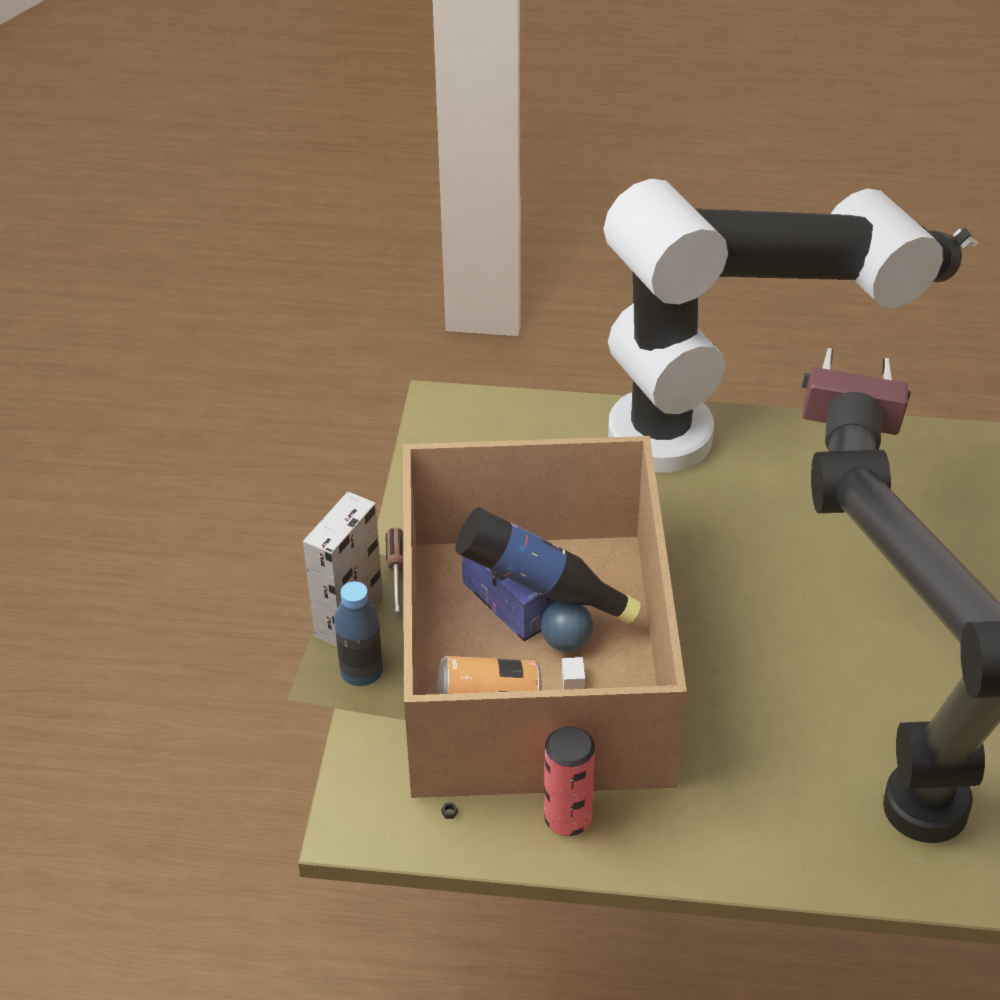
From the camera, how far is the ball @ [567, 626]? [cm]
=> roughly 218 centimeters
From this vantage point, how far off is the bottle @ [538, 565]? [cm]
=> roughly 214 centimeters
At what distance from the camera does the block @ [573, 673] appear? [cm]
=> roughly 217 centimeters
How far off is the surface at [159, 107] from whoever took this picture? [cm]
=> roughly 442 centimeters
The surface at [922, 162] and the surface at [528, 567]: which of them is farther from the lens?
=> the surface at [922, 162]
